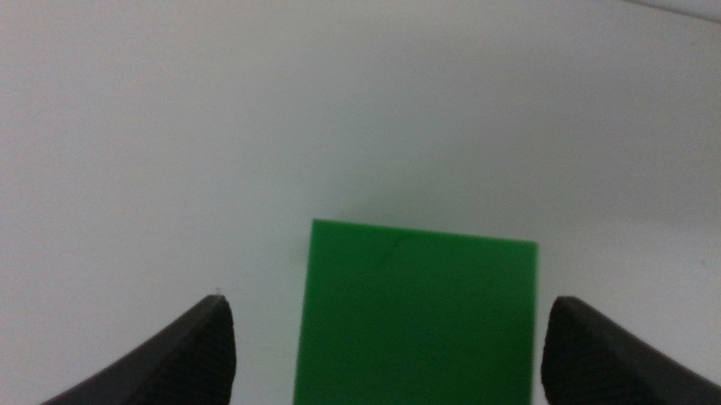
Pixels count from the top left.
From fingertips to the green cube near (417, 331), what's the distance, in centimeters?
0.7 cm.
